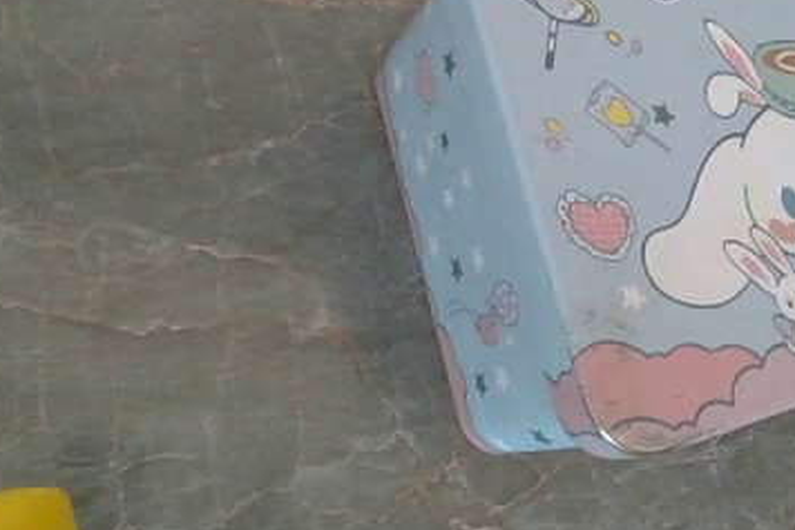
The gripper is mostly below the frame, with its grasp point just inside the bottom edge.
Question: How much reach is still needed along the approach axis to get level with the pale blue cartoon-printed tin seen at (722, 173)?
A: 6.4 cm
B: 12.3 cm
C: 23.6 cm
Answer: B

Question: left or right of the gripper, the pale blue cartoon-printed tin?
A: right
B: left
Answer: A

